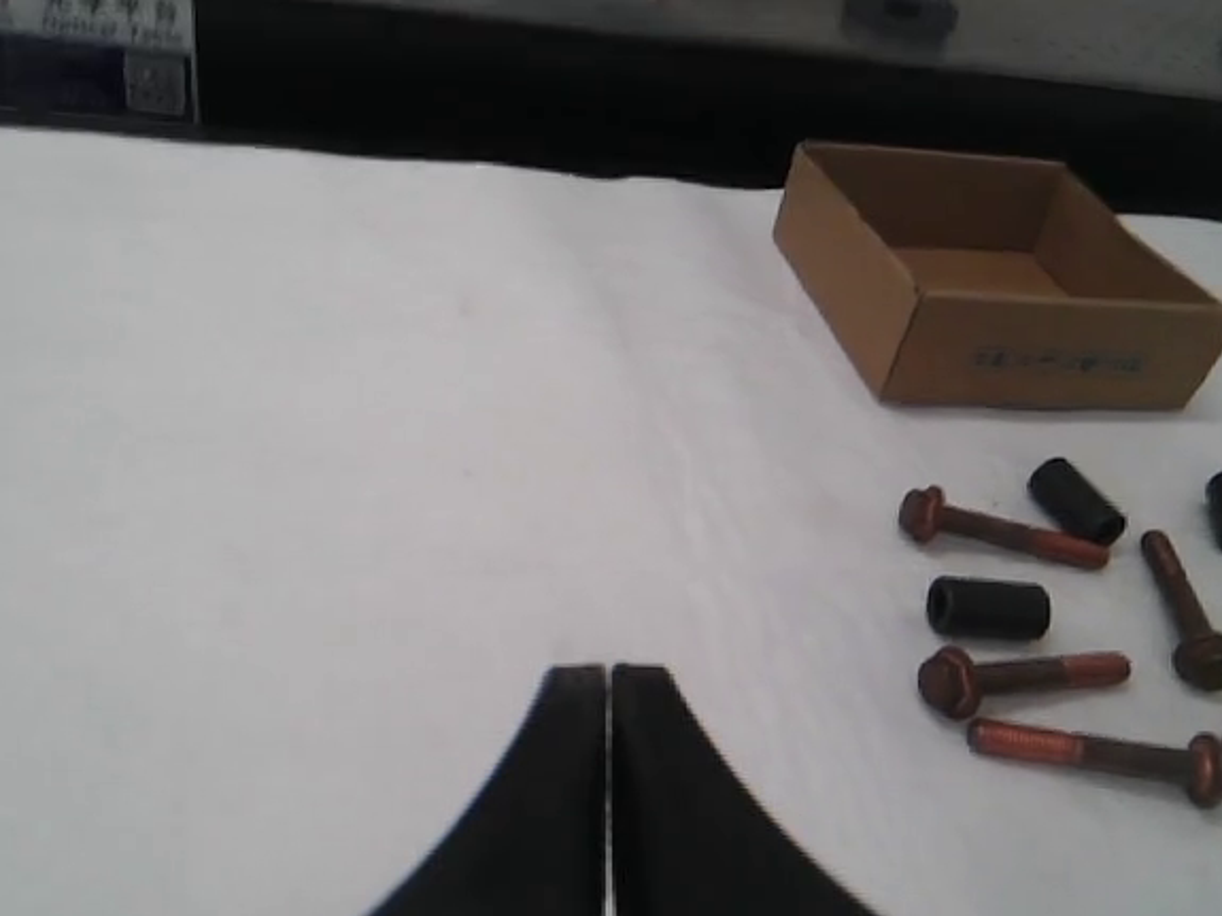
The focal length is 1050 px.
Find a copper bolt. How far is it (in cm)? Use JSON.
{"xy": [923, 515], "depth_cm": 36.7}
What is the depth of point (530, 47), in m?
0.588
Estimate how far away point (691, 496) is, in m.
0.377
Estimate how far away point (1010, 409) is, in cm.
45.4
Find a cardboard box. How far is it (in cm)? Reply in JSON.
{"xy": [1093, 313], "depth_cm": 42.6}
